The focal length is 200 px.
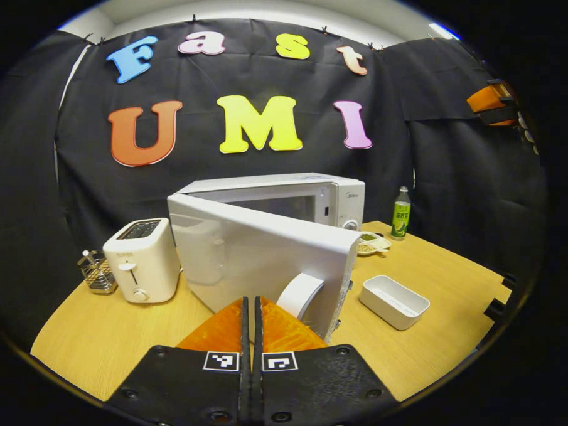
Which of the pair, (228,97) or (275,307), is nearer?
(275,307)

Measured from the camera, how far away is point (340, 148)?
33.28 inches

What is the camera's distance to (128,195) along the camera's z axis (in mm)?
554

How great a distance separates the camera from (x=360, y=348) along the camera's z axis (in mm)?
219

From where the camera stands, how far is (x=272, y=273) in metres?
0.162

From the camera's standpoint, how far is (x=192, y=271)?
11.59 inches

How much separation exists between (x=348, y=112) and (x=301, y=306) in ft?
3.216

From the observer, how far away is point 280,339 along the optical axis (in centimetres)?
8.5

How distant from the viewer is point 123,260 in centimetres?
24.9

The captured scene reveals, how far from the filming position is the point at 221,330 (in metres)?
0.090

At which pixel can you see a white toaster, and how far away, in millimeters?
(141, 261), 268 millimeters

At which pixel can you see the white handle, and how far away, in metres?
(300,293), 0.128 metres

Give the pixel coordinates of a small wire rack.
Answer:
[96, 271]

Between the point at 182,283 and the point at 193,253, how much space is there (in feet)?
0.641

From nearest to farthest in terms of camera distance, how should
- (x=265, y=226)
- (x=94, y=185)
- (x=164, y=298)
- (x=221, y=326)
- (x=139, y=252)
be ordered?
(x=221, y=326) < (x=265, y=226) < (x=139, y=252) < (x=164, y=298) < (x=94, y=185)

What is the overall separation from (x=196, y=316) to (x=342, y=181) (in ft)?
1.354

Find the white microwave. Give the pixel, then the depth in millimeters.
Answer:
[297,189], 381 millimeters

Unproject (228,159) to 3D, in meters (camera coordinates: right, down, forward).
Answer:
(-0.201, -0.227, 0.692)

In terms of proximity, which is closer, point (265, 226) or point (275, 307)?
point (275, 307)

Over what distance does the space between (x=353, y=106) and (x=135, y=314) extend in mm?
1179

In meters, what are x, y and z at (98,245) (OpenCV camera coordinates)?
(-0.717, 0.149, 0.525)
